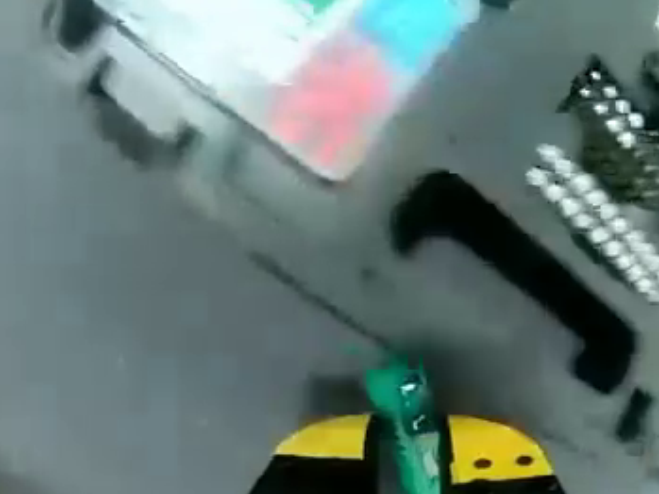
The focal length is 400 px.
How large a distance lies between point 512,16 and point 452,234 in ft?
0.244

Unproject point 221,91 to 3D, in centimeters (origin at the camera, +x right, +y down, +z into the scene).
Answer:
(-3.0, -3.9, 9.6)

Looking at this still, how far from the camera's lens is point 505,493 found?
0.203ft

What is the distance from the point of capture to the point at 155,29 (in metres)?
0.093

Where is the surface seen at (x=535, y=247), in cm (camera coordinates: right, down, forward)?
(5.9, 0.1, 10.4)

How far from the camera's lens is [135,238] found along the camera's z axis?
0.362 feet

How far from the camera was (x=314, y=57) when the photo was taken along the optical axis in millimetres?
97

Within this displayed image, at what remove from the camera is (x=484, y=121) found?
101 mm

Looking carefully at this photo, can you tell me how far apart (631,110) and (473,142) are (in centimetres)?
7.2

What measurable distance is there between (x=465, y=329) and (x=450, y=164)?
4.5cm

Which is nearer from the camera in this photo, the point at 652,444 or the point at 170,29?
the point at 170,29

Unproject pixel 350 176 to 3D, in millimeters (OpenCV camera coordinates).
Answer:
(5, -18, 98)

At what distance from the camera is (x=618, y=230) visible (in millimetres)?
107

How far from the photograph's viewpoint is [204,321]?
0.366 feet

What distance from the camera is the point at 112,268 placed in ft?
0.362

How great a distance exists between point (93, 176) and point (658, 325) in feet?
0.672

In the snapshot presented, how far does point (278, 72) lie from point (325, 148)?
0.079 ft

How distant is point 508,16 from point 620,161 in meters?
0.063

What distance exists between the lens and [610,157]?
106 mm
